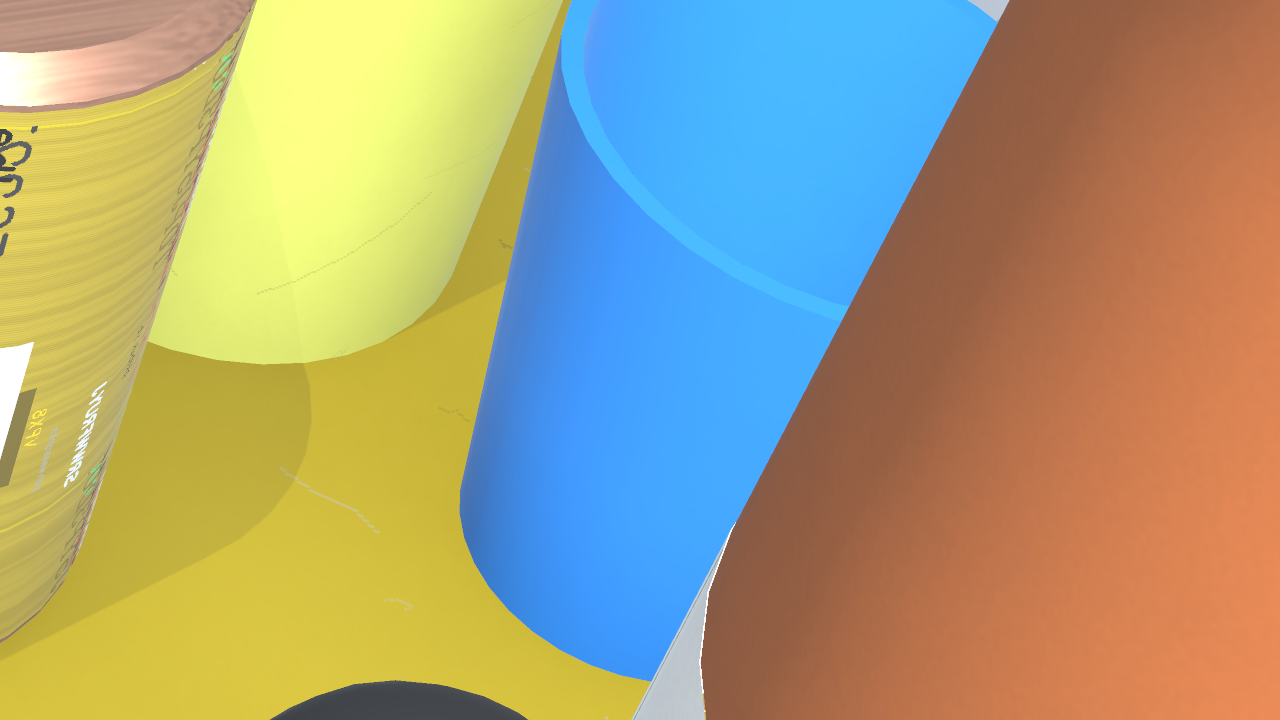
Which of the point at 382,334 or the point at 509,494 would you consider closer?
the point at 509,494

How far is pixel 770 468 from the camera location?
0.880 feet

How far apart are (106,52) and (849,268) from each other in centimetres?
15.2

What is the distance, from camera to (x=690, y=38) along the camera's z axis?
1.531 feet

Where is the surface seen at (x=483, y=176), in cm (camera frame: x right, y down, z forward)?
(-2.3, -2.7, 49.7)

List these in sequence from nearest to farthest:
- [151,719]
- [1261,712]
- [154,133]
[1261,712]
[154,133]
[151,719]

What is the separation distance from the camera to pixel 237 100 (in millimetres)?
458

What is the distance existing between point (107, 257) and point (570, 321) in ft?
0.232

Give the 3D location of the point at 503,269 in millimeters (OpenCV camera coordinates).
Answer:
(-21, -14, 526)

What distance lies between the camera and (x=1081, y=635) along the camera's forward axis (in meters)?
0.221

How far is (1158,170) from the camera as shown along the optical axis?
0.680 feet

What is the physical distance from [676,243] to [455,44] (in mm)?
63

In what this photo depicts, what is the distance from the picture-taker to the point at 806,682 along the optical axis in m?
0.248

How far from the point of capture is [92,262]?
1.270 ft

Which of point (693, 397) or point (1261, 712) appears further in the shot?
point (693, 397)

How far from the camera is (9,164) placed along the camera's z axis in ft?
1.201

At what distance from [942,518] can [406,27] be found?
0.234 metres
